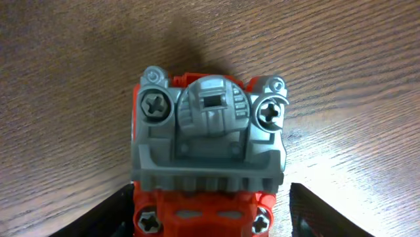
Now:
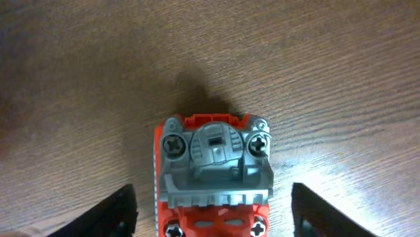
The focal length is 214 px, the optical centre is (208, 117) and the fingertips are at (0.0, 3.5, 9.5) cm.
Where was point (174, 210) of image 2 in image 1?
[151, 193]
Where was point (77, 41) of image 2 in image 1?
out of view
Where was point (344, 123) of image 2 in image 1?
[362, 83]
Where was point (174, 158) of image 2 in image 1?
[154, 123]
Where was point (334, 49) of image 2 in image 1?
out of view
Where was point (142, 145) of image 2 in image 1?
[118, 115]
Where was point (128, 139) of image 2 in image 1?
[102, 109]
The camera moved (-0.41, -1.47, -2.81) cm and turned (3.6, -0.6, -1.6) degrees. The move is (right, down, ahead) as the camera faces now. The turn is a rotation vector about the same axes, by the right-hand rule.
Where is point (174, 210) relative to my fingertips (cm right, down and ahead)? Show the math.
Match in image 1: (151, 193)
Lens distortion: small
Without the rotation = (151, 193) rotated by (-3.6, 0.6, 1.6) degrees = (150, 207)
Disparity in x = 150 - 174 = -24 px
Pixels from centre = 150 - 208 = -58 px
Depth = (focal length · move right - pixels from centre · move ahead) / disparity = (214 · (-0.41) - (-58) · (-2.81)) / (-24) = (-87.74 - 162.98) / (-24) = -250.72 / (-24) = 10.4 cm
Right of the camera = (x - centre x) · depth / focal length = (174 - 208) · 10.4 / 214 = -1.7 cm
Down from the camera = (y - centre y) · depth / focal length = (210 - 117) · 10.4 / 214 = 4.5 cm
Offset = (right, down, depth) - fingertips = (-1.7, 4.5, 10.4) - (0.0, 3.5, 9.5) = (-1.7, 1.0, 0.9) cm
Would closing now pinch that exact spot? maybe
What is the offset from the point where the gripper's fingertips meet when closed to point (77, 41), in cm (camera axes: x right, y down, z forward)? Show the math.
Match in image 1: out of view, so can't triangulate
Depth ≈ 14.8 cm
Right of the camera = (x - centre x) · depth / focal length = (77 - 208) · 14.8 / 214 = -9.1 cm
Down from the camera = (y - centre y) · depth / focal length = (41 - 117) · 14.8 / 214 = -5.3 cm
Offset = (right, down, depth) - fingertips = (-9.1, -5.3, 14.8) - (0.0, 3.5, 9.5) = (-9.1, -8.8, 5.3) cm
Would closing now pinch that exact spot? no
